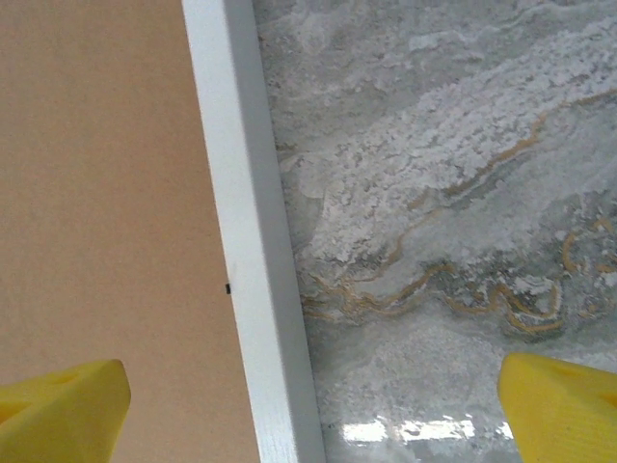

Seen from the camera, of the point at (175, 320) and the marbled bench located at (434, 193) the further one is the point at (175, 320).
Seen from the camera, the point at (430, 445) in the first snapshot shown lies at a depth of 153 mm.
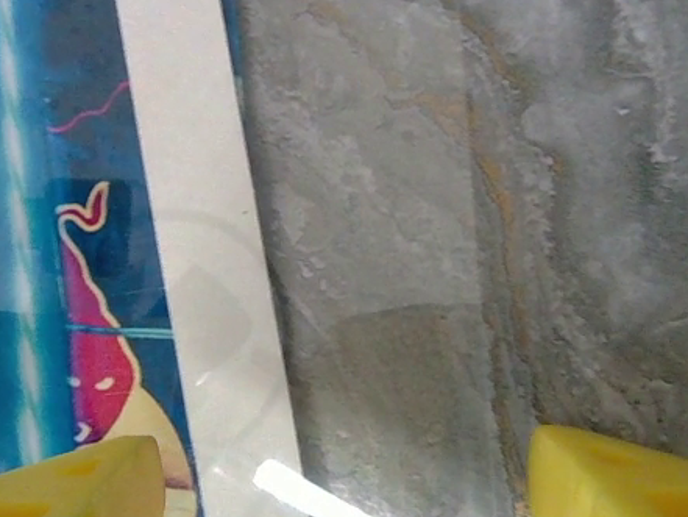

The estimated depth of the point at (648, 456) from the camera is 80 mm.
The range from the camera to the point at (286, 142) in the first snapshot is 162 mm.
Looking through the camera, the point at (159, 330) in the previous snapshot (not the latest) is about 200 mm away.
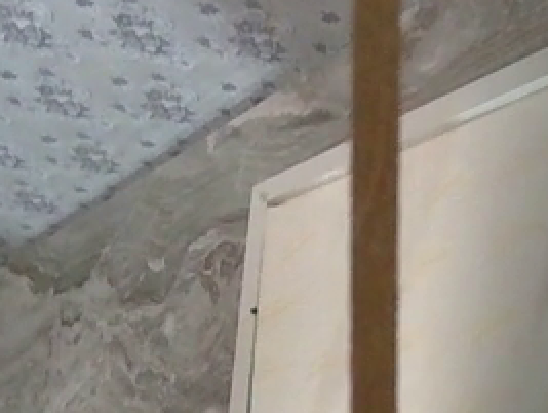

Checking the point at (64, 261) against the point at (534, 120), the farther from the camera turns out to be the point at (64, 261).
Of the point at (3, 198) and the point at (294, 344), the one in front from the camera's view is the point at (294, 344).
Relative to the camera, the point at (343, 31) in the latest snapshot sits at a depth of 605 mm.
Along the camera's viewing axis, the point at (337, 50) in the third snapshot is 603 mm out.
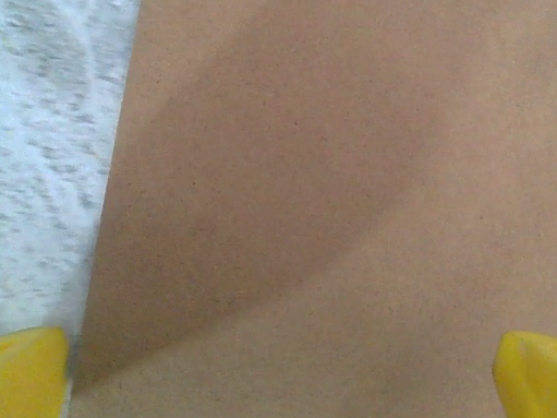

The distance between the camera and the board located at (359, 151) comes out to 118 mm.
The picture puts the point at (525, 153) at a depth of 135 mm.
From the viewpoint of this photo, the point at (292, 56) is 114 mm away.
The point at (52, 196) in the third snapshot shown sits 836 mm from the camera.
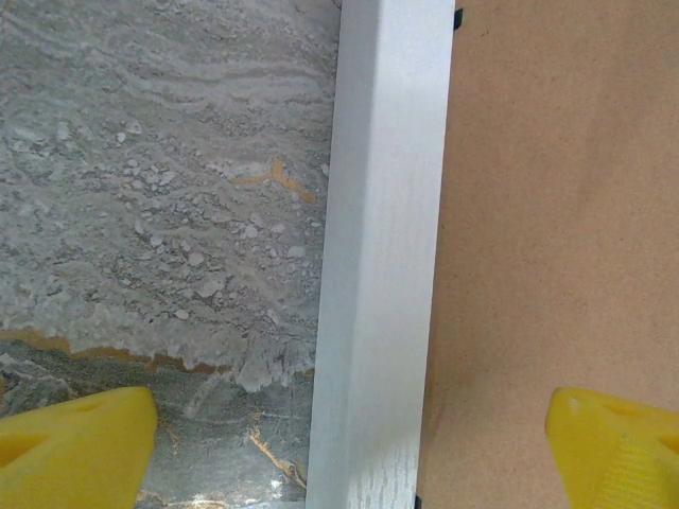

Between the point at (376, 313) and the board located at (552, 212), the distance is 91 mm.
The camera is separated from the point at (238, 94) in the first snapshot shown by 145 mm.
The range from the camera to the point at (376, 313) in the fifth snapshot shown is 89 mm.
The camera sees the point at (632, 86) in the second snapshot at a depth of 85 mm.
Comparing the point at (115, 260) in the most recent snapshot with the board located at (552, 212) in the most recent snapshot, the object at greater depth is the board located at (552, 212) in the most recent snapshot.
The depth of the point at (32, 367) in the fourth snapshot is 81 mm.
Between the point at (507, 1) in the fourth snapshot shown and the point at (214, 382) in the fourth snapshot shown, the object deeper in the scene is the point at (507, 1) in the fourth snapshot shown.
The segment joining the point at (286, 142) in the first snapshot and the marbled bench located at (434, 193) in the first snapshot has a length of 65 mm.
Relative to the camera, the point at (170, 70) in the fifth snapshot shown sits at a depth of 94 mm.
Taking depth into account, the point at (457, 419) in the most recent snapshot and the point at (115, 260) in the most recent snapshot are 109 mm apart.
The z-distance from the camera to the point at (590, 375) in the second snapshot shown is 92 mm.
